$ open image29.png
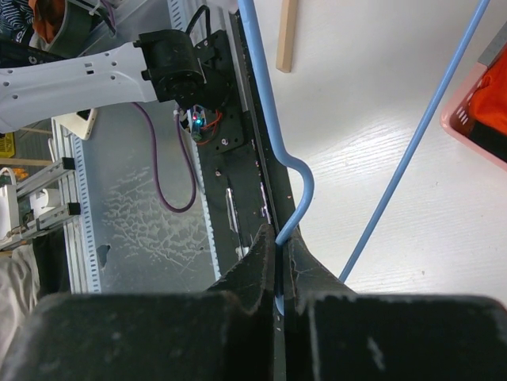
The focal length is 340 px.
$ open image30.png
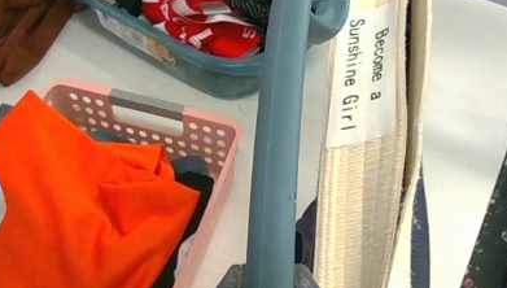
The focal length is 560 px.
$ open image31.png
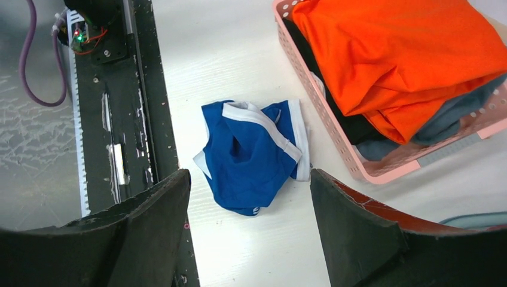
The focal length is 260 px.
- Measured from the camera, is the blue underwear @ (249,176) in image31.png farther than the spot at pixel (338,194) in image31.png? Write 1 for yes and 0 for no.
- 1
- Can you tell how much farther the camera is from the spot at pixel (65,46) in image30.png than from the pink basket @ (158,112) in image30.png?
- 0.172 metres
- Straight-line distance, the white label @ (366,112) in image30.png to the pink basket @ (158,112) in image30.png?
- 0.392 metres
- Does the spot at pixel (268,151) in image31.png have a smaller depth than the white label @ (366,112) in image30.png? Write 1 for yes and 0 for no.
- 0
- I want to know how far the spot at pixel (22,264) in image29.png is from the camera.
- 1.073 metres
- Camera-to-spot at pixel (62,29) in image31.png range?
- 0.500 metres
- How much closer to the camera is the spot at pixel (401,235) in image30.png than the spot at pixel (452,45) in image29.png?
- 0.182 metres
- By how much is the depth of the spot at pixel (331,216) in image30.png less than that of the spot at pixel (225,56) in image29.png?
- 0.365 metres
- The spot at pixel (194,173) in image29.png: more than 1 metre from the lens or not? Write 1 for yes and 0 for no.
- 0
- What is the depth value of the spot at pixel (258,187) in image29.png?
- 0.525 metres
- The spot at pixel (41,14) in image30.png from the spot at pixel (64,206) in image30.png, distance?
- 0.372 metres
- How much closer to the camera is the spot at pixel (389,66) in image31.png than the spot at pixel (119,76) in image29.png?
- 0.119 metres
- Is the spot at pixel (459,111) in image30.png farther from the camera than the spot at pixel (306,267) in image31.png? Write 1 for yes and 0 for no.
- 1
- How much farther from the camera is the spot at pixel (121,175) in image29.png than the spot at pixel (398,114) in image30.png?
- 0.524 metres
